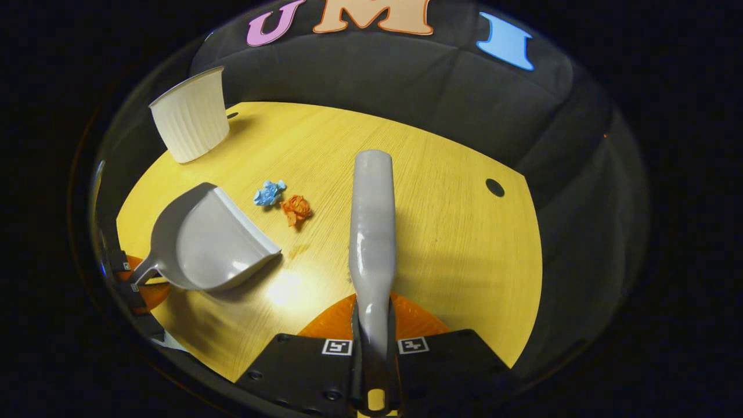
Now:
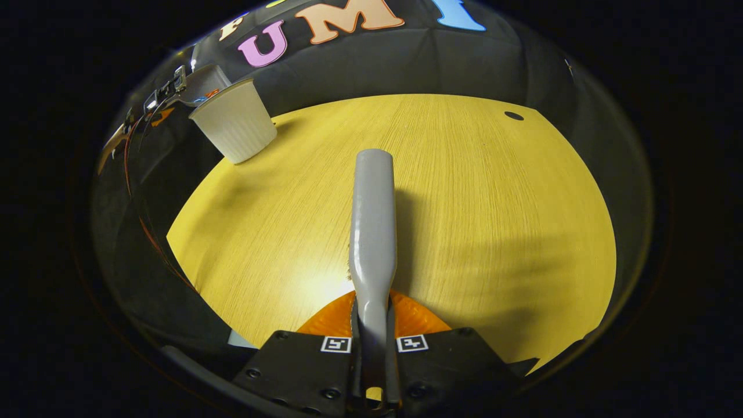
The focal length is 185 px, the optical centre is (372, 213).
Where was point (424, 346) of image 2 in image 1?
on the gripper
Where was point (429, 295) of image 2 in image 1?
hidden
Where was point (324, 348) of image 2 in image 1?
on the gripper
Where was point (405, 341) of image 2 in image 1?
on the gripper
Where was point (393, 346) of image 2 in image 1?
on the gripper
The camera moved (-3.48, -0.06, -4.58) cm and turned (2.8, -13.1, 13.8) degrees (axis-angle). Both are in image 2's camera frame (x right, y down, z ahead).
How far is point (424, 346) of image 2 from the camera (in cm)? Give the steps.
Match in image 1: it moves with the camera, so can't triangulate
Depth by eye ≈ 5.7 cm
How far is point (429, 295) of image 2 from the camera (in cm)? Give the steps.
Match in image 1: hidden, so can't triangulate
Depth by eye ≈ 12.6 cm
